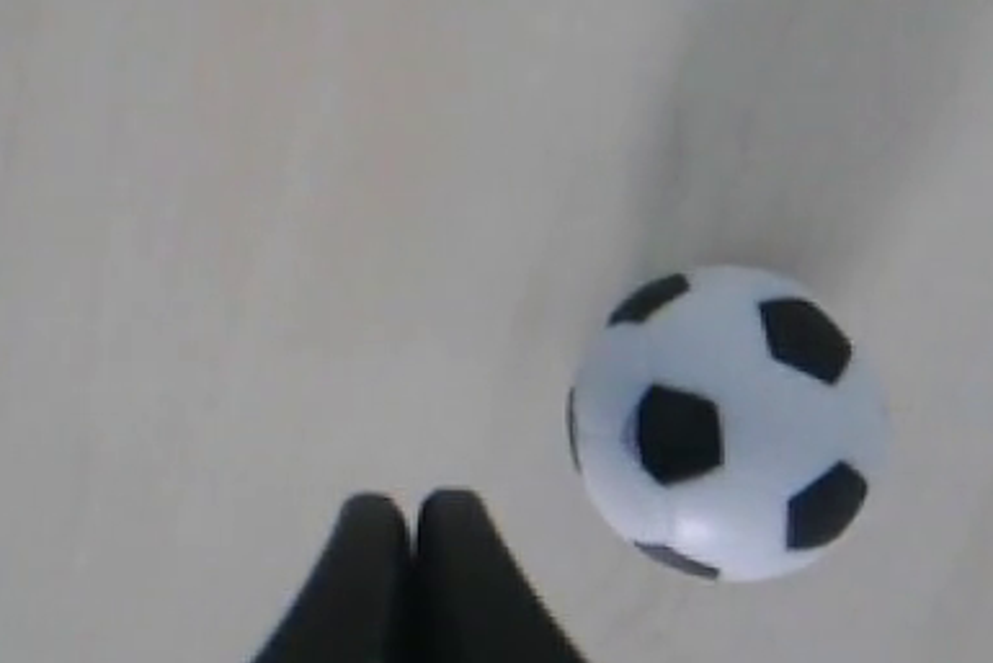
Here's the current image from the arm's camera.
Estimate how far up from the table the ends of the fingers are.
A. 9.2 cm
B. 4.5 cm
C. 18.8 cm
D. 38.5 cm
B
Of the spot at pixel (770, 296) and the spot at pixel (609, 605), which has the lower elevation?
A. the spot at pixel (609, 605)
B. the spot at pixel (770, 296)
A
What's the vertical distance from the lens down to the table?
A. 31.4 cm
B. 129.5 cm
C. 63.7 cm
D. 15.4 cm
D
